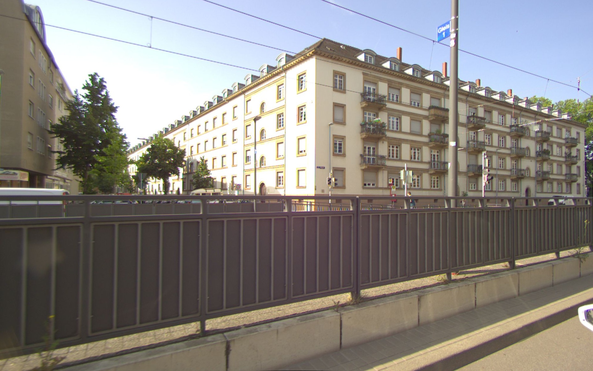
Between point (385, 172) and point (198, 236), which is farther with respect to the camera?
point (385, 172)

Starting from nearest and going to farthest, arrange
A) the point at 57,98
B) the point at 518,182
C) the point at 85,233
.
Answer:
the point at 85,233
the point at 57,98
the point at 518,182

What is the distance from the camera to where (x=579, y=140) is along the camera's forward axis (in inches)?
2368

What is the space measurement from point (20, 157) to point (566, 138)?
78308mm

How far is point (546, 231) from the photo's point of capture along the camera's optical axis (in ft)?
16.0

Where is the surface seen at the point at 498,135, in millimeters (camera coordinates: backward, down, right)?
(-46199, -7631, 30265)

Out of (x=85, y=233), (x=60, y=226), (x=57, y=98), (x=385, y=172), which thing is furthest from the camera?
(x=57, y=98)

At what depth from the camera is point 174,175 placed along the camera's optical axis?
64.5 meters

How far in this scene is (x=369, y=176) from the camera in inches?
1312

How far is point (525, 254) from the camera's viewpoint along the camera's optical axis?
4918 mm

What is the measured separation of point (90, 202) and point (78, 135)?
24295 millimetres

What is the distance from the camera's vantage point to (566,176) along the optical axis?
182ft

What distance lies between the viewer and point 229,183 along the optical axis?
43662mm

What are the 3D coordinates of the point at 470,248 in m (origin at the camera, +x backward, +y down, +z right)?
(-3.84, 0.74, 2.17)

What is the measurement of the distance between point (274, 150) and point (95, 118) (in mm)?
18173

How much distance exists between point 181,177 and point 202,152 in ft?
38.5

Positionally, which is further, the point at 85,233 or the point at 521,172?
the point at 521,172

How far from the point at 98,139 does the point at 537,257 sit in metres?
41.5

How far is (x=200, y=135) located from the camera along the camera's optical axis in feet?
174

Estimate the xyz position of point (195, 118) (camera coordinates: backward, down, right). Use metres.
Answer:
(-55.41, -12.13, -18.90)

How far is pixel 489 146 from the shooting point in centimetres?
4454

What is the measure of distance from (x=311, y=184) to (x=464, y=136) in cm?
2534
